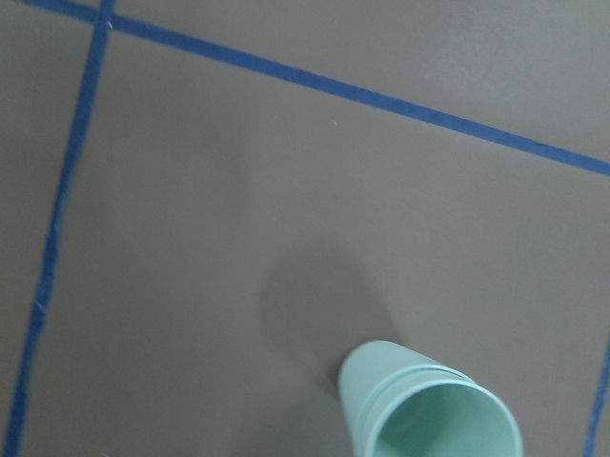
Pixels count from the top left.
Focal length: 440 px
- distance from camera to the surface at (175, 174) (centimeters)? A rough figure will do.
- Somewhere near 28 centimeters.
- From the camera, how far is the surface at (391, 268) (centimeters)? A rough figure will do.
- 31 centimeters from the camera.
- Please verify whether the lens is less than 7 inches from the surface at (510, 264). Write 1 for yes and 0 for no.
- 0
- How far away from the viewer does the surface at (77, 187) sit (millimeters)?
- I'd say 276 millimeters.
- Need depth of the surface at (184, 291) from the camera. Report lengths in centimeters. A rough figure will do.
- Roughly 29 centimeters from the viewpoint.
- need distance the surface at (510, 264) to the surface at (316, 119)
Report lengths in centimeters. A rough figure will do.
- That's roughly 17 centimeters.
